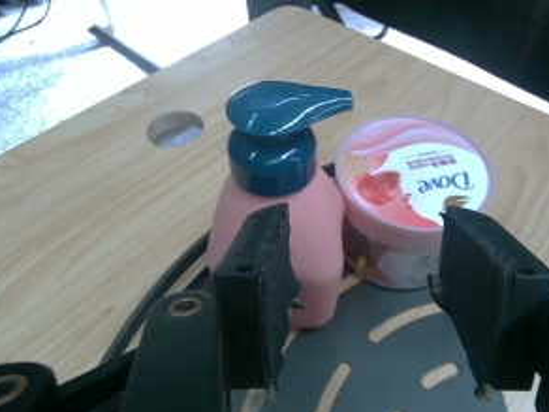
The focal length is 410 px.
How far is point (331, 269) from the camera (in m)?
0.206
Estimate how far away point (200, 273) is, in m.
0.266
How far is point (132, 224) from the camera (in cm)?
30.2
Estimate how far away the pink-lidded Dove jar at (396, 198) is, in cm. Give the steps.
Actual span ≈ 11.1 cm
Opposite edges: (349, 265), (447, 126)
Span in the image = √((447 - 349)² + (265 - 126)²) = 170 px
Depth = focal length × actual span / span in the image = 410 × 11.1 / 170 = 26.8 cm
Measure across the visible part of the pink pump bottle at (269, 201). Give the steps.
Actual span ≈ 6.2 cm
Opposite edges: (220, 195), (343, 210)
Span in the image = √((343 - 220)² + (210 - 195)²) = 124 px
